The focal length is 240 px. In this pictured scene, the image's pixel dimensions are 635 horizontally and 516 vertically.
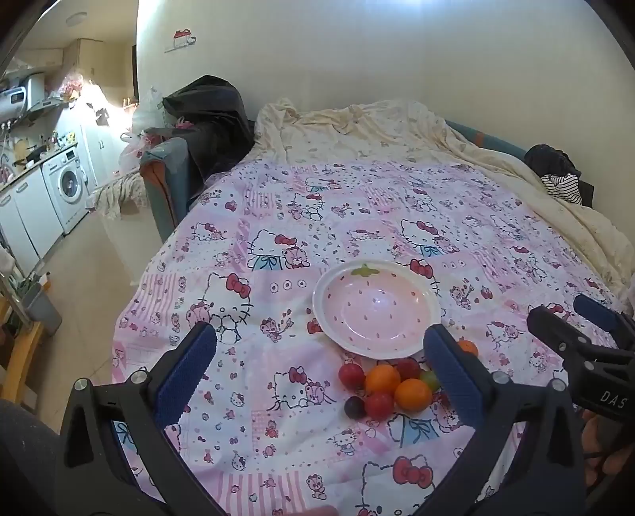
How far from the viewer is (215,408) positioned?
21.8 centimetres

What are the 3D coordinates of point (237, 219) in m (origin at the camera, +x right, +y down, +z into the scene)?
(-0.179, -0.076, 0.508)

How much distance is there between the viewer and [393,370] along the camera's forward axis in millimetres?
258

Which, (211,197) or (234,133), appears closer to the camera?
(211,197)

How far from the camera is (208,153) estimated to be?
818mm

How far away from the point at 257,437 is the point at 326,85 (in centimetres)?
178.1

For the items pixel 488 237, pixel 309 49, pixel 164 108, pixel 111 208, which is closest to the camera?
pixel 488 237

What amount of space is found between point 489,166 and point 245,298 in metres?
1.135

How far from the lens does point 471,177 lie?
872 mm

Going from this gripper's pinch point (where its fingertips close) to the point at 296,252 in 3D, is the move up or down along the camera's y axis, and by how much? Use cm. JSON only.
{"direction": "up", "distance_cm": 3.9}

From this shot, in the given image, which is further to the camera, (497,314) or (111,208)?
(111,208)

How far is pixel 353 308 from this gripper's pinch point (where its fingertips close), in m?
0.260

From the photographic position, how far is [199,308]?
0.327 metres

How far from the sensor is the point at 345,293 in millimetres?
401

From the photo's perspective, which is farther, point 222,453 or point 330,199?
point 330,199

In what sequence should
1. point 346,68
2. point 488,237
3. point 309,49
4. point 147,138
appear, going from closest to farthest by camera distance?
point 488,237 < point 147,138 < point 309,49 < point 346,68

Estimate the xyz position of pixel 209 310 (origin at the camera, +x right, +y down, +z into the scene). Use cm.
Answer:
(-16.2, 8.2, 32.8)

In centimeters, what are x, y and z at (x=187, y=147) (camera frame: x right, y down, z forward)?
(-36.3, -29.5, 56.0)

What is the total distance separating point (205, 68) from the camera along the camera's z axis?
3.622 ft

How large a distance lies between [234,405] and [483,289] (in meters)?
0.450

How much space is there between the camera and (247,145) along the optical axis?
1.137m

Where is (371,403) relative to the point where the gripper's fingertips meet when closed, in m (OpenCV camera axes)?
(0.057, 0.126, 0.095)

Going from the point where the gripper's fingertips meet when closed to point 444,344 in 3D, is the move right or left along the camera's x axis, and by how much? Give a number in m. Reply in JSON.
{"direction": "right", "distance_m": 0.051}

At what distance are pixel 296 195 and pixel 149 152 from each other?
401 millimetres

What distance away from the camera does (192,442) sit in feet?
0.576

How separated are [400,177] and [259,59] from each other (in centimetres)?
124.8

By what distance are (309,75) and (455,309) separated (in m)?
1.619
